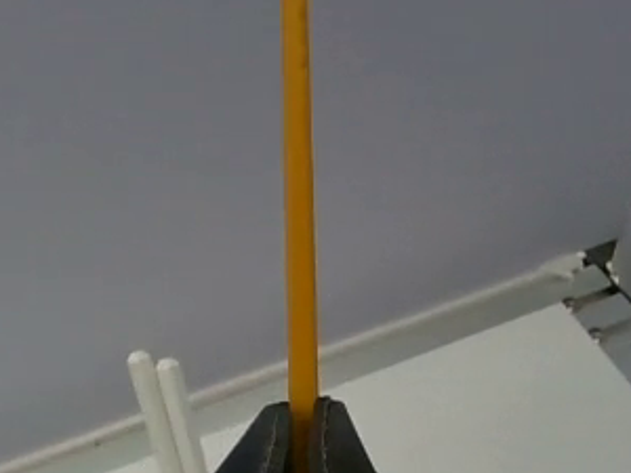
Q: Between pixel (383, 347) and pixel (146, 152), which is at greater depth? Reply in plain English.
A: Of the pair pixel (383, 347) and pixel (146, 152), the one farther out is pixel (383, 347).
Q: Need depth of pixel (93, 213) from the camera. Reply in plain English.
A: Pixel (93, 213) sits 0.405 metres from the camera.
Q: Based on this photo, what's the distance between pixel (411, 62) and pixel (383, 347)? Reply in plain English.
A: Pixel (411, 62) and pixel (383, 347) are 0.185 metres apart.
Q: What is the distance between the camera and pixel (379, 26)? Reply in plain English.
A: The estimated depth of pixel (379, 26) from the camera is 0.392 metres.
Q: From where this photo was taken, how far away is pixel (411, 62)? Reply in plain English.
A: The image puts pixel (411, 62) at a depth of 0.412 metres.
